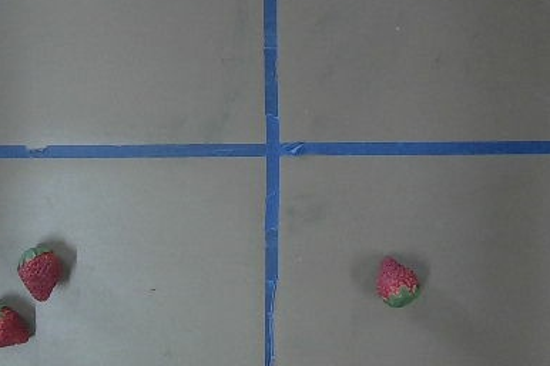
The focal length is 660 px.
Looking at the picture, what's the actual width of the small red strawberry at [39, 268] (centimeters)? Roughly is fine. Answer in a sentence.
The physical width of the small red strawberry at [39, 268] comes out to 3 cm.
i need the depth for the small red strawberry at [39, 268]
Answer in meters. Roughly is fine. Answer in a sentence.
In camera coordinates, the small red strawberry at [39, 268] has a depth of 0.49 m.
